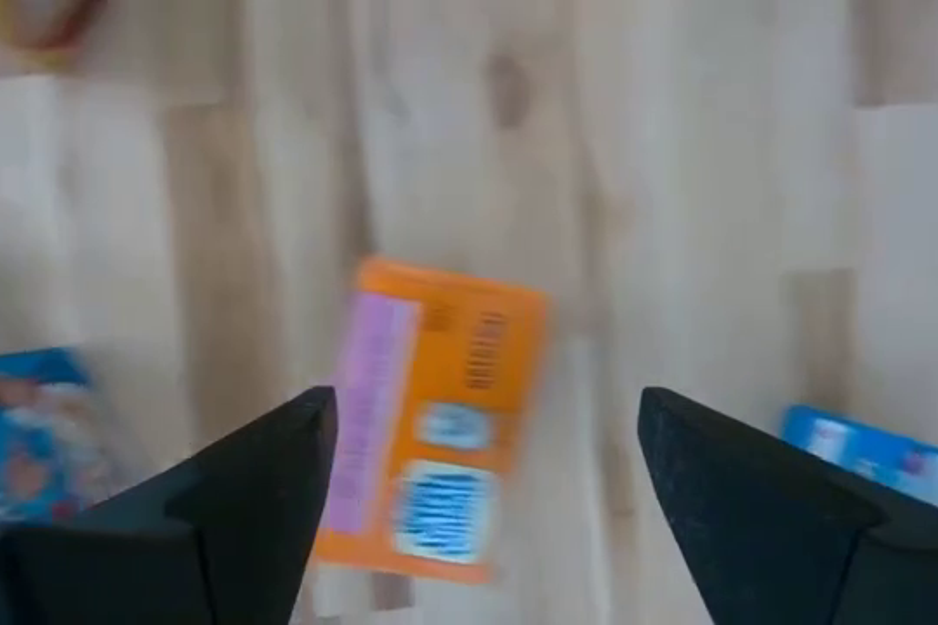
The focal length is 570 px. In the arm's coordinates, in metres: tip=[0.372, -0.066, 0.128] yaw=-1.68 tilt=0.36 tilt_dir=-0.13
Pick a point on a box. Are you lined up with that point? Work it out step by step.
Box: pixel (930, 471)
Spot straight below the gripper: (467, 362)
Offset right in the image ≈ 0.148 m
Offset up in the image ≈ -0.031 m
Image right, in the arm's axes = (cos(yaw), sin(yaw)) = (cos(-1.68), sin(-1.68)) = (-0.109, -0.994)
Image up, in the arm's axes = (-sin(yaw), cos(yaw)) = (0.994, -0.109)
Move = offset right · image right + offset up · image up = 0.148 · (-0.109, -0.994) + (-0.031) · (0.994, -0.109) = (-0.047, -0.144) m
Target = tip + move = (0.372, -0.066) + (-0.047, -0.144) = (0.325, -0.210) m
Distance to move = √((-0.047)² + (-0.144)²) = 0.151 m
Lined up (within 0.02 m)? 0.151 ≥ 0.02, so no
